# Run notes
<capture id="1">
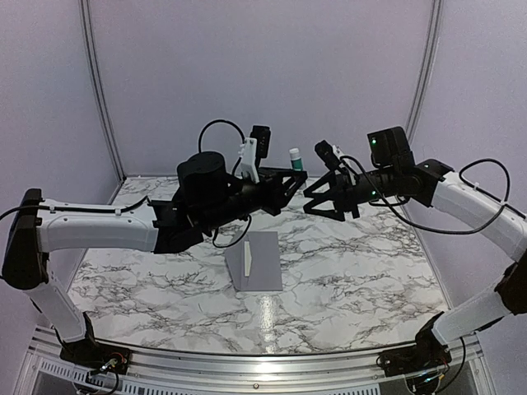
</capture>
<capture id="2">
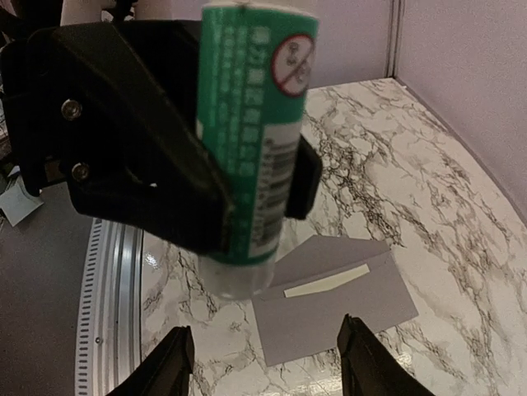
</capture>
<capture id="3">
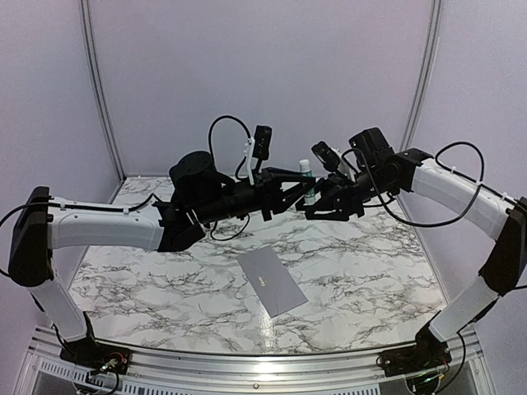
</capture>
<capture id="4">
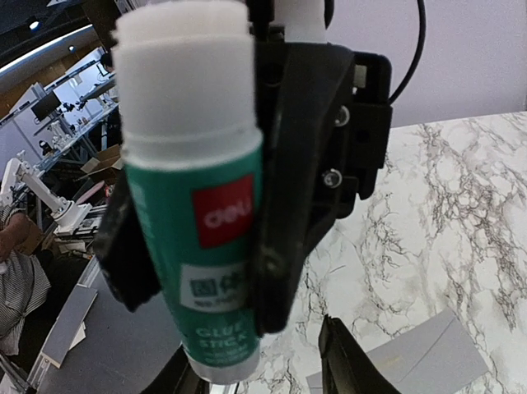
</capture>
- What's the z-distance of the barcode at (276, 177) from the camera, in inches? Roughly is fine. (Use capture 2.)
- About 2 in.
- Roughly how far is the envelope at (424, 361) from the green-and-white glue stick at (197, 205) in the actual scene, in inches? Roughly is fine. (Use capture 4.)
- About 15 in.
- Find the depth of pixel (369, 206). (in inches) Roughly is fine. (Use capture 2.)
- About 18 in.
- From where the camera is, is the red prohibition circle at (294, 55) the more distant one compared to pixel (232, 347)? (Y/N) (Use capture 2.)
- N.
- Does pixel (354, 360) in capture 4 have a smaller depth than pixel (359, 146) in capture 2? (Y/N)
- Y.
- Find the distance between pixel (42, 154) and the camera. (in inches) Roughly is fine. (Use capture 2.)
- About 3 in.
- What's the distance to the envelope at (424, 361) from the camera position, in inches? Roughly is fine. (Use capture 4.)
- About 11 in.
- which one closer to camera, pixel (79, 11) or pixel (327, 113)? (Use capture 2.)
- Pixel (79, 11).
